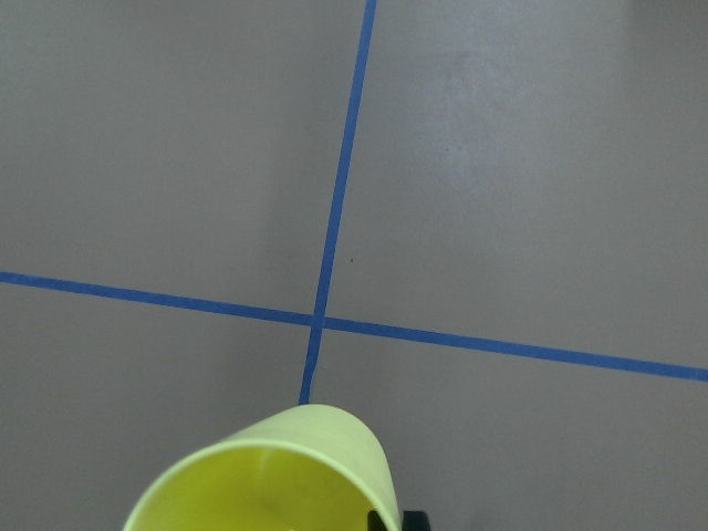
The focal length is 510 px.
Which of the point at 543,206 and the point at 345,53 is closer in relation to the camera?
the point at 543,206

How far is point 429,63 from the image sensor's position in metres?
0.473

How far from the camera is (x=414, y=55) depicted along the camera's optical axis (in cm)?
47.6

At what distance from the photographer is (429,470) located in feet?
1.360

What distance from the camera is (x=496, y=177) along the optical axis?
45.0cm

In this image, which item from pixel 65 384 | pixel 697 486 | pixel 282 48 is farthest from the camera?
pixel 282 48

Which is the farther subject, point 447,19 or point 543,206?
point 447,19

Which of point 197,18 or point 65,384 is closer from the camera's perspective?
point 65,384

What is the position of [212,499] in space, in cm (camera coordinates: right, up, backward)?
(-4.7, -7.8, -16.9)

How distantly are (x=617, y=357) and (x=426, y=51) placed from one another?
12.51 inches

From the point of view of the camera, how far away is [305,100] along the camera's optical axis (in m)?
0.477

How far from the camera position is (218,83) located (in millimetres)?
487

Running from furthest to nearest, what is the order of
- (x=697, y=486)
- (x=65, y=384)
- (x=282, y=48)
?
1. (x=282, y=48)
2. (x=65, y=384)
3. (x=697, y=486)

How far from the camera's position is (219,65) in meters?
0.490

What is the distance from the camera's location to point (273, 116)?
47.7 centimetres

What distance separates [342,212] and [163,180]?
17.1 centimetres

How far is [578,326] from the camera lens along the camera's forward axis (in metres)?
0.424

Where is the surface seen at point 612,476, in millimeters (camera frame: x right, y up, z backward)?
(204, -169, -403)

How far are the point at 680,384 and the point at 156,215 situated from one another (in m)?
0.472

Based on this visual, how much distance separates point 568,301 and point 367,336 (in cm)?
17.1

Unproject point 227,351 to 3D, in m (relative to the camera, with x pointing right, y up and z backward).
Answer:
(-0.110, -0.076, -0.444)

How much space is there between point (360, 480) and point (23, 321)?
44.5 cm

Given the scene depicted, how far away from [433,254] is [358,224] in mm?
71
